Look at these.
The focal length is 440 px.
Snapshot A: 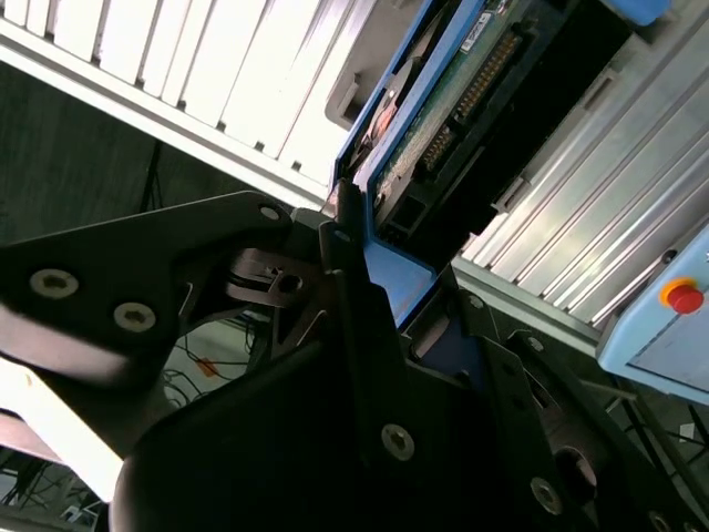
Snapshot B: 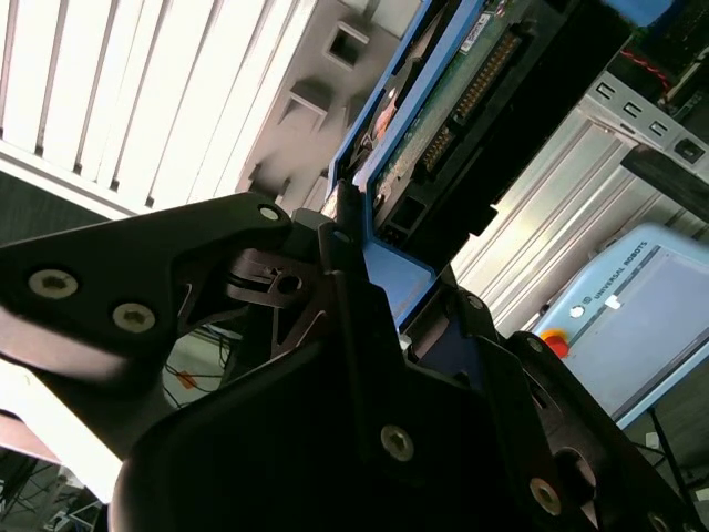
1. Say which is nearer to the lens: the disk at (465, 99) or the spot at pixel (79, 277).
the spot at pixel (79, 277)
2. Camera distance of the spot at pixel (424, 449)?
about 6.9 centimetres
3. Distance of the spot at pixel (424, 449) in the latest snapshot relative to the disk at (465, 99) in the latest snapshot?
about 8.7 centimetres
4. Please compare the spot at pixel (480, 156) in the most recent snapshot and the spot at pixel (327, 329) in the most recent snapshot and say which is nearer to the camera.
the spot at pixel (327, 329) in the most recent snapshot
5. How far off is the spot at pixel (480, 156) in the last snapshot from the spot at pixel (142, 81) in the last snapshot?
about 40.8 centimetres
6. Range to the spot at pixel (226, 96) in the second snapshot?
about 42.3 centimetres
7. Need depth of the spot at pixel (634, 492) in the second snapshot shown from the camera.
about 8.9 centimetres
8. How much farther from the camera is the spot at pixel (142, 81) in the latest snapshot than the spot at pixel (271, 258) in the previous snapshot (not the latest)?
31.1 centimetres
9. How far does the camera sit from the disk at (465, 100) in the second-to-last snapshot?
about 11.6 centimetres
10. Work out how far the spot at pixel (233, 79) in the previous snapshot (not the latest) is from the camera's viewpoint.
about 39.2 centimetres
